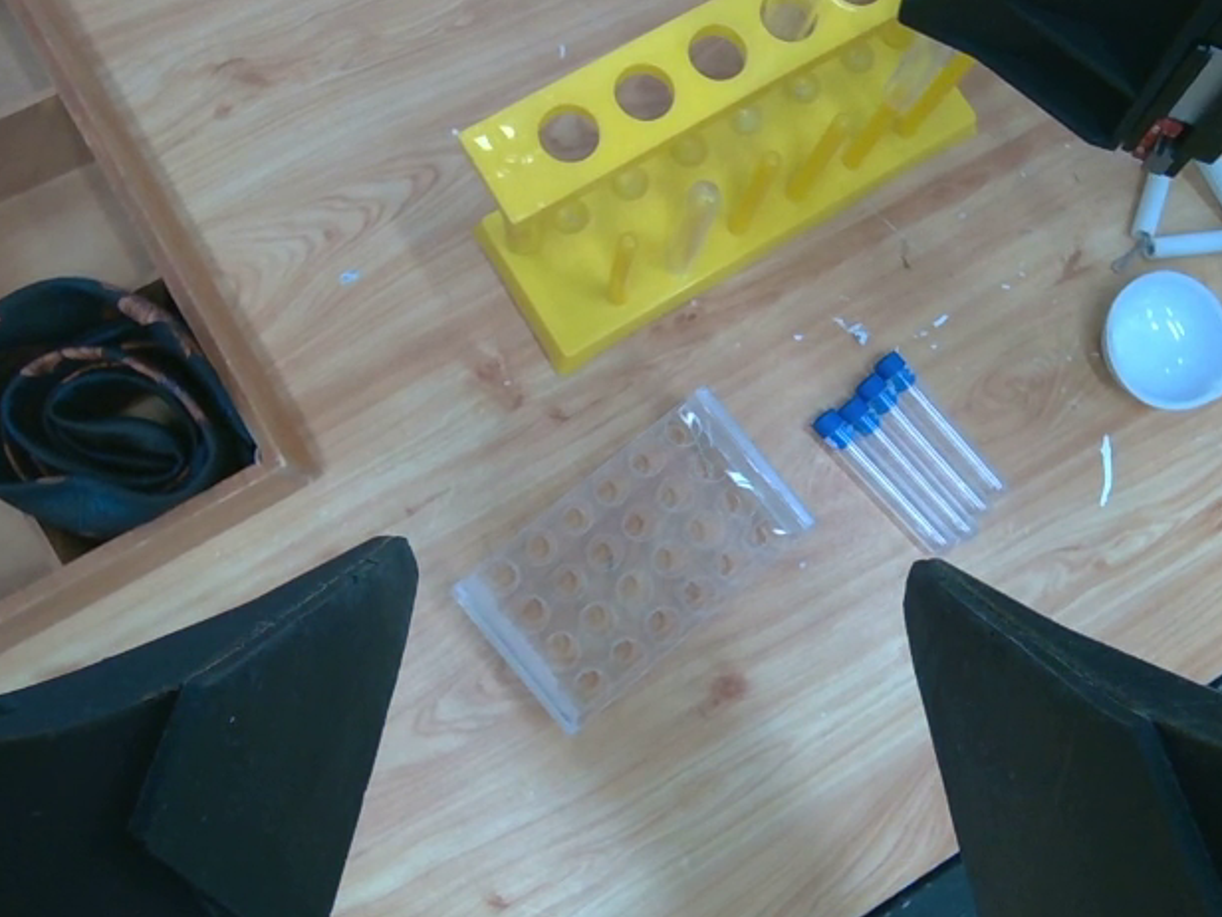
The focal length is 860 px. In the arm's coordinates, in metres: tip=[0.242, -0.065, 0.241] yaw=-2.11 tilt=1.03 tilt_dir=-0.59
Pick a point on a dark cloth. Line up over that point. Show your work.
Dark cloth: pixel (82, 409)
Where the gripper would land: (616, 579)
Error right in the image ≈ -0.199 m
Error up in the image ≈ 0.057 m
Image right, in the arm's axes = (cos(yaw), sin(yaw)) = (cos(-2.11), sin(-2.11)) = (-0.513, -0.858)
Image up, in the arm's axes = (-sin(yaw), cos(yaw)) = (0.858, -0.513)
Move = error right × image right + error up × image up = -0.199 × (-0.513, -0.858) + 0.057 × (0.858, -0.513) = (0.151, 0.142) m
Target = tip + move = (0.242, -0.065) + (0.151, 0.142) = (0.393, 0.077) m
Distance to move = √(0.151² + 0.142²) = 0.207 m
Lined up before the move (within 0.02 m)? 0.207 ≥ 0.02, so no
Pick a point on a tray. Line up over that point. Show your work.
Tray: pixel (233, 382)
Where the gripper would land: (616, 579)
Error right in the image ≈ -0.147 m
Error up in the image ≈ 0.070 m
Image right, in the arm's axes = (cos(yaw), sin(yaw)) = (cos(-2.11), sin(-2.11)) = (-0.513, -0.858)
Image up, in the arm's axes = (-sin(yaw), cos(yaw)) = (0.858, -0.513)
Move = error right × image right + error up × image up = -0.147 × (-0.513, -0.858) + 0.070 × (0.858, -0.513) = (0.135, 0.090) m
Target = tip + move = (0.242, -0.065) + (0.135, 0.090) = (0.377, 0.025) m
Distance to move = √(0.135² + 0.090²) = 0.162 m
Lined up before the move (within 0.02 m)? 0.162 ≥ 0.02, so no
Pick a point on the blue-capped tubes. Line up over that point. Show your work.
Blue-capped tubes: pixel (903, 431)
Where the gripper would land: (616, 579)
Error right in the image ≈ 0.132 m
Error up in the image ≈ 0.070 m
Image right, in the arm's axes = (cos(yaw), sin(yaw)) = (cos(-2.11), sin(-2.11)) = (-0.513, -0.858)
Image up, in the arm's axes = (-sin(yaw), cos(yaw)) = (0.858, -0.513)
Move = error right × image right + error up × image up = 0.132 × (-0.513, -0.858) + 0.070 × (0.858, -0.513) = (-0.008, -0.149) m
Target = tip + move = (0.242, -0.065) + (-0.008, -0.149) = (0.234, -0.214) m
Distance to move = √((-0.008)² + (-0.149)²) = 0.149 m
Lined up before the move (within 0.02 m)? 0.149 ≥ 0.02, so no
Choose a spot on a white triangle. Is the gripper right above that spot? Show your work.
White triangle: pixel (1195, 223)
Where the gripper would land: (616, 579)
Error right in the image ≈ 0.288 m
Error up in the image ≈ 0.181 m
Image right, in the arm's axes = (cos(yaw), sin(yaw)) = (cos(-2.11), sin(-2.11)) = (-0.513, -0.858)
Image up, in the arm's axes = (-sin(yaw), cos(yaw)) = (0.858, -0.513)
Move = error right × image right + error up × image up = 0.288 × (-0.513, -0.858) + 0.181 × (0.858, -0.513) = (0.008, -0.340) m
Target = tip + move = (0.242, -0.065) + (0.008, -0.340) = (0.250, -0.405) m
Distance to move = √(0.008² + (-0.340)²) = 0.340 m
Lined up (within 0.02 m)? 0.340 ≥ 0.02, so no
